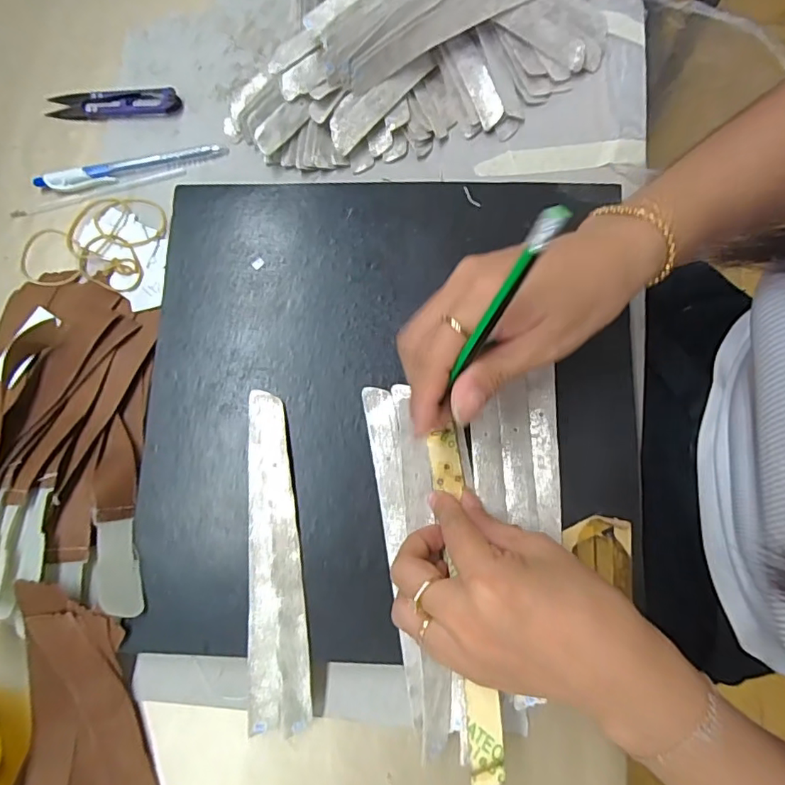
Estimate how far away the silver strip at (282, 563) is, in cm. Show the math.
Edges: (271, 395), (282, 733)
True span across the line of sight: about 20.1 cm
Span in the image = sqrt((282 - 271)^2 + (733 - 395)^2) = 338 px
Focal length: about 520 px
Depth = focal length * true span / span in the image = 520 * 20.1 / 338 = 30.9 cm
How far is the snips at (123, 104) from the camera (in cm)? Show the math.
Edges: (48, 112), (183, 103)
True span across the line of sight: about 10.1 cm
Span in the image = sqrt((183 - 48)^2 + (112 - 103)^2) = 135 px
Depth = focal length * true span / span in the image = 520 * 10.1 / 135 = 38.9 cm
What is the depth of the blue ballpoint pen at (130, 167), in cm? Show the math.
Edges: (35, 187), (228, 152)
True span across the line of sight: about 14.2 cm
Span in the image = sqrt((228 - 35)^2 + (187 - 152)^2) = 196 px
Depth = focal length * true span / span in the image = 520 * 14.2 / 196 = 37.7 cm
